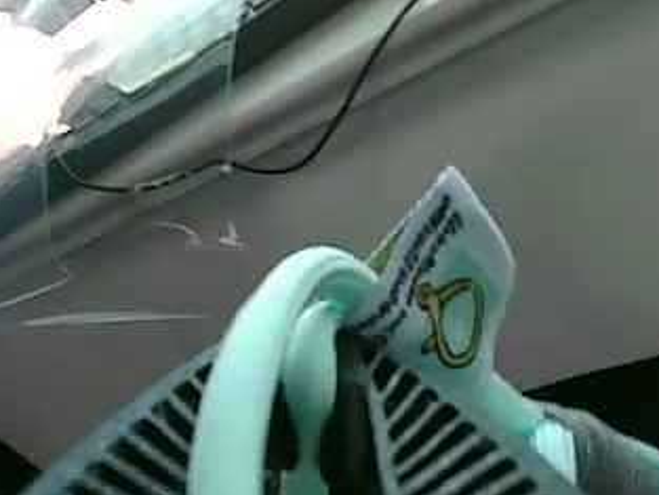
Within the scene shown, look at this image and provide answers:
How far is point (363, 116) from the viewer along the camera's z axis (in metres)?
0.458

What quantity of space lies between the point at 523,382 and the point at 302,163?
22.5 cm

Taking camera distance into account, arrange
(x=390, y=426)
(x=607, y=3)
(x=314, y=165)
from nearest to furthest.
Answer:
1. (x=390, y=426)
2. (x=607, y=3)
3. (x=314, y=165)

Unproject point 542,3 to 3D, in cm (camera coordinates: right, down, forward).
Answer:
(8.6, -9.8, 37.4)

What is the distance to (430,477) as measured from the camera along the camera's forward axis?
103 mm

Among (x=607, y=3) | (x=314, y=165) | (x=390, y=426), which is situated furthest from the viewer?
(x=314, y=165)

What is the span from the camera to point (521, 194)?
47.4 centimetres

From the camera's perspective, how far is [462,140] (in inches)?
17.96

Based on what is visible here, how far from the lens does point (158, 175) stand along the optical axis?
476mm

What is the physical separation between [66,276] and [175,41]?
0.142m

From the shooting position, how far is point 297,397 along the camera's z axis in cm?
12.3

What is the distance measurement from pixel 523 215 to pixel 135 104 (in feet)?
0.673

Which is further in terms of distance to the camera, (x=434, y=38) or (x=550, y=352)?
(x=550, y=352)

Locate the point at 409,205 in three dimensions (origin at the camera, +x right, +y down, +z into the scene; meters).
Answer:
(0.042, -0.022, 0.496)

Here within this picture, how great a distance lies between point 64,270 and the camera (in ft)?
1.709

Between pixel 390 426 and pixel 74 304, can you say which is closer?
pixel 390 426

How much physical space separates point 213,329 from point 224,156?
0.183 meters

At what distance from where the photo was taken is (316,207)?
1.671 ft

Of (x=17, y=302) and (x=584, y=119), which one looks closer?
(x=584, y=119)

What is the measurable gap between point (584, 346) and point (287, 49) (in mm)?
244

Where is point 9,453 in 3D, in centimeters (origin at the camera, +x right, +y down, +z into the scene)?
(-25.4, 16.4, 78.1)

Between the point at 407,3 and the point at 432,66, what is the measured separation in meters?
0.042

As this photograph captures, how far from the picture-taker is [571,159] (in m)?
0.451
